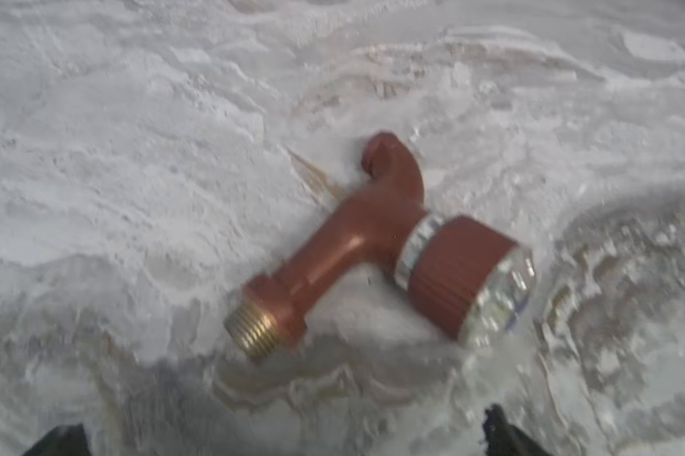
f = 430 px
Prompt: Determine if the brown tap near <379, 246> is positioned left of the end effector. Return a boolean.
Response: False

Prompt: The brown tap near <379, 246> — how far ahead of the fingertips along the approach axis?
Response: 7.6 cm

